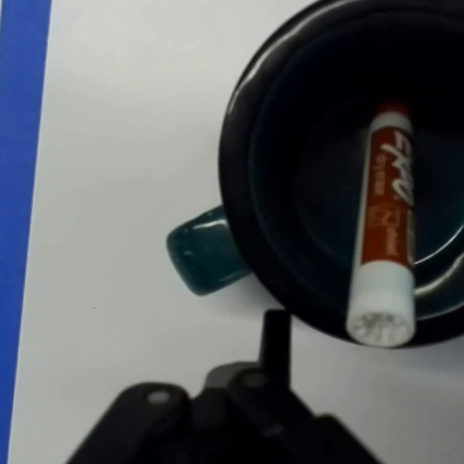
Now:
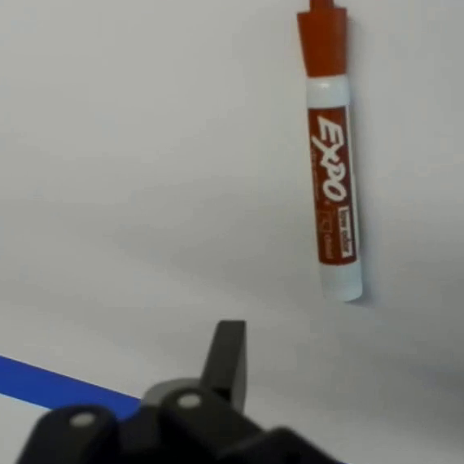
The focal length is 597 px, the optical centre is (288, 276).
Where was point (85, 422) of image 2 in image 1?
on the gripper
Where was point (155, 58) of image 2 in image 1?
hidden
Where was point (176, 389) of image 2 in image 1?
on the gripper
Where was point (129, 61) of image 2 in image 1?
hidden
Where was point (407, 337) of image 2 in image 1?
out of view
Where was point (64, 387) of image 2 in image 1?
out of view
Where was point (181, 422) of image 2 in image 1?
on the gripper
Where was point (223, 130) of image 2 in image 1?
out of view
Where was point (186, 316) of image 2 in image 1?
out of view
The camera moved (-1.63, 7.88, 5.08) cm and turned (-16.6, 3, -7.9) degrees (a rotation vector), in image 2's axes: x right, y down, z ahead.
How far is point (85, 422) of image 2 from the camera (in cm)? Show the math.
Same point in image 1: it moves with the camera, so can't triangulate
Estimated depth ≈ 10.6 cm
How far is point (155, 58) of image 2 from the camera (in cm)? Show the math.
Same point in image 1: hidden, so can't triangulate
Estimated depth ≈ 24.1 cm
